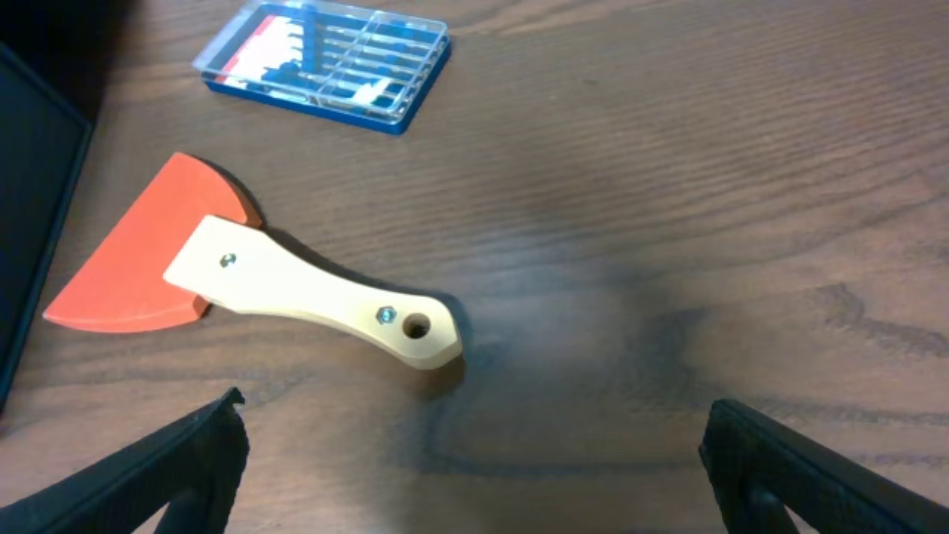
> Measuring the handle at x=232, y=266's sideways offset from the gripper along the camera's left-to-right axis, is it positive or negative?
negative
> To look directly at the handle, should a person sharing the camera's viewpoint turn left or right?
left
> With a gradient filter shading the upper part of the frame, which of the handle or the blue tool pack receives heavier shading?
the blue tool pack
